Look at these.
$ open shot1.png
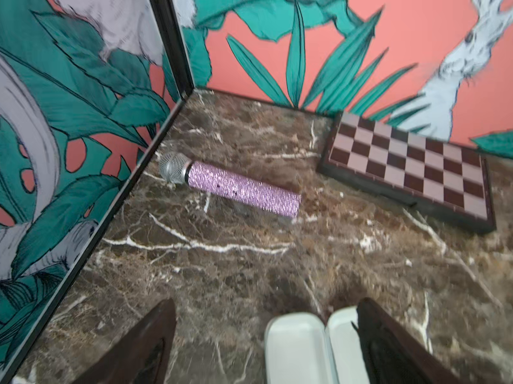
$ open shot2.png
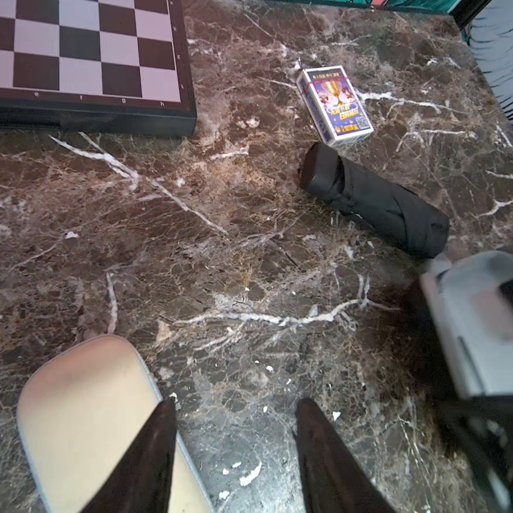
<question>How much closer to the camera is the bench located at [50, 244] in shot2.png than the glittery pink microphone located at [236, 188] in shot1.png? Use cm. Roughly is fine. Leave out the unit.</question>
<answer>11</answer>
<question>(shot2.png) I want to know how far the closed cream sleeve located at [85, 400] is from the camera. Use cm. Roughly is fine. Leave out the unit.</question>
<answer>17</answer>
